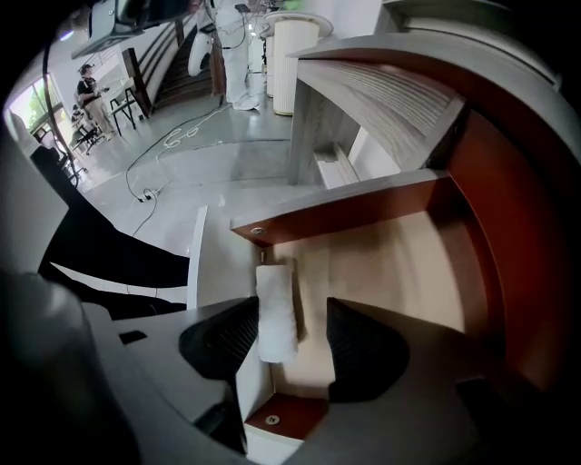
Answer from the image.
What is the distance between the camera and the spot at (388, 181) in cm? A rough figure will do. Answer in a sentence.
The spot at (388, 181) sits about 8 cm away.
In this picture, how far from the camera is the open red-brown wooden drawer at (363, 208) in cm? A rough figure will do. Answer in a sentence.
It's 10 cm away.
